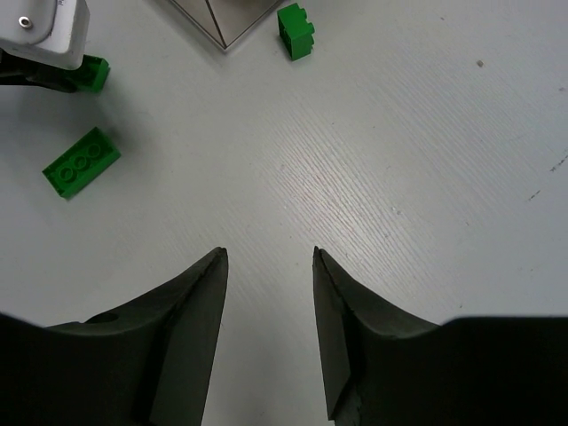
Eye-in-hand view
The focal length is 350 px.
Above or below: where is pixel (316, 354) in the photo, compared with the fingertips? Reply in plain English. In the photo, pixel (316, 354) is below the fingertips.
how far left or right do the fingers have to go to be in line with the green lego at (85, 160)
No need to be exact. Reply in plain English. 17 cm to the left, roughly.
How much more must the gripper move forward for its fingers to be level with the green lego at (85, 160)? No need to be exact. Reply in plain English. 15 cm or so.
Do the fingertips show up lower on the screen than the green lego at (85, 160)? Yes.
